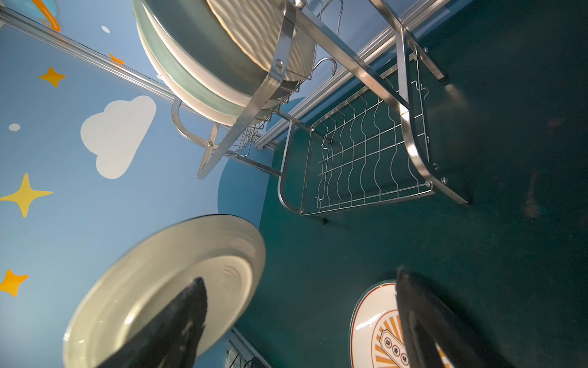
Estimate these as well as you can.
Distance of the orange-sunburst white plate at x=376, y=339 from the gripper fingertips?
A. 136.5 inches
B. 63.6 inches
C. 29.6 inches
D. 13.8 inches
Answer:
D
